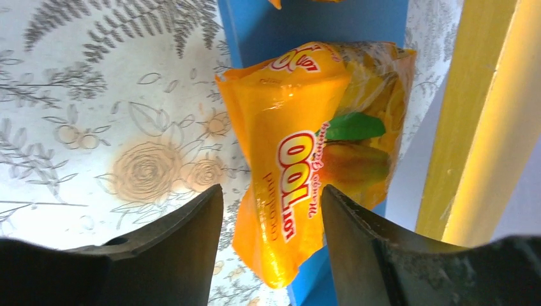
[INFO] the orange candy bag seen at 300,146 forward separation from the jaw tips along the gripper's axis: 0.010 metres
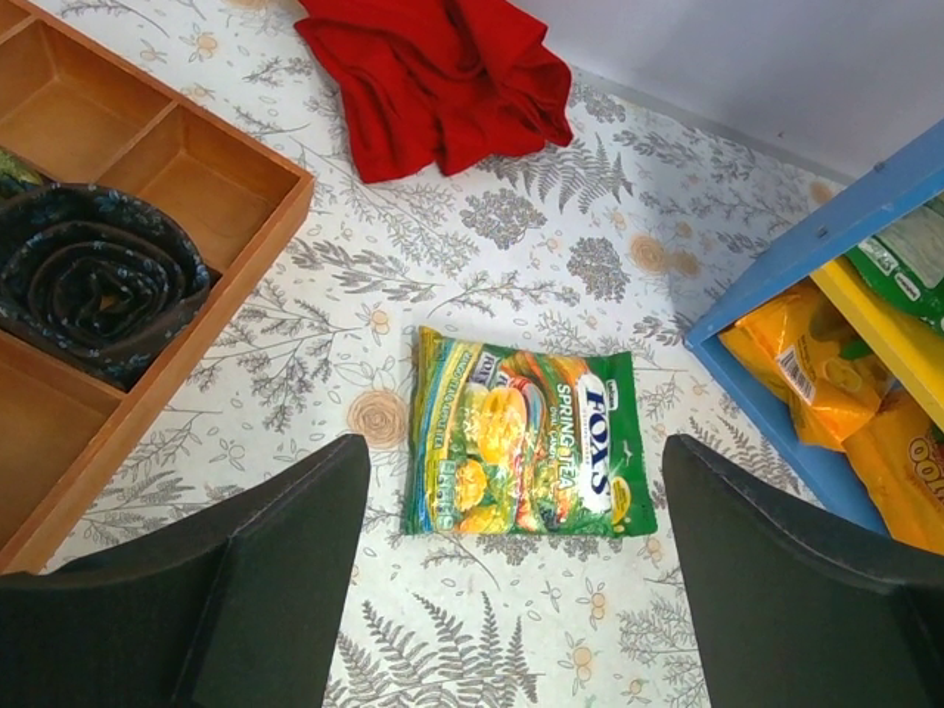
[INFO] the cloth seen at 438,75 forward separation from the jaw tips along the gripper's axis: 0.396 metres
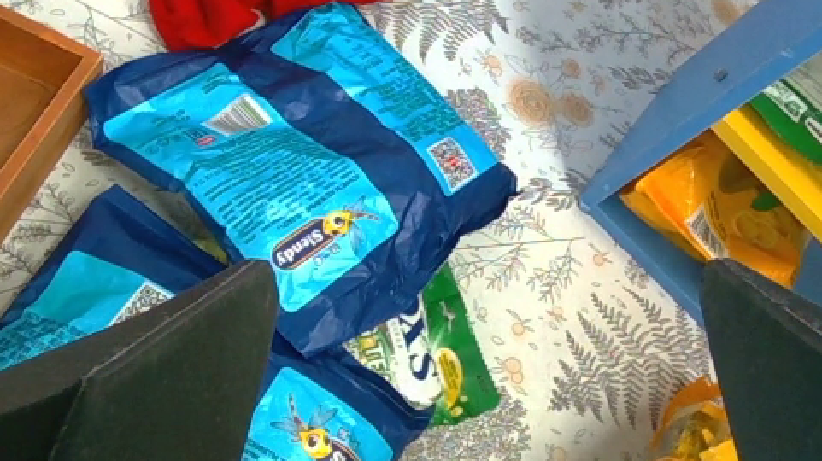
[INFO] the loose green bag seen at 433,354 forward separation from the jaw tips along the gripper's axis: 0.107 metres
